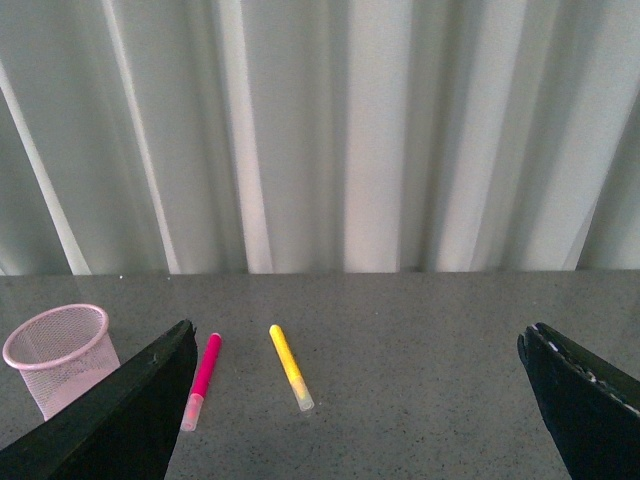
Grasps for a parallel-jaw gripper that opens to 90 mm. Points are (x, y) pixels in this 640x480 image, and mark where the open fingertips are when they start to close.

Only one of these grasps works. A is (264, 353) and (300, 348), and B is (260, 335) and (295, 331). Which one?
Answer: A

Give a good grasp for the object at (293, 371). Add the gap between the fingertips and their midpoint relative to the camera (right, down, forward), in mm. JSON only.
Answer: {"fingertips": [[272, 368], [301, 359]], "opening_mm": 36, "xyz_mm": [-39, 142, 474]}

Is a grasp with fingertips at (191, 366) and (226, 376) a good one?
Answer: Yes

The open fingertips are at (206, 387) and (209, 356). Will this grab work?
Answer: No

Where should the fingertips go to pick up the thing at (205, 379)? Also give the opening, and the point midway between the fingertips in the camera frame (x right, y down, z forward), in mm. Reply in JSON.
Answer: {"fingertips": [[193, 376], [220, 376]], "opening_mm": 32, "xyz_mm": [-131, 152, 459]}

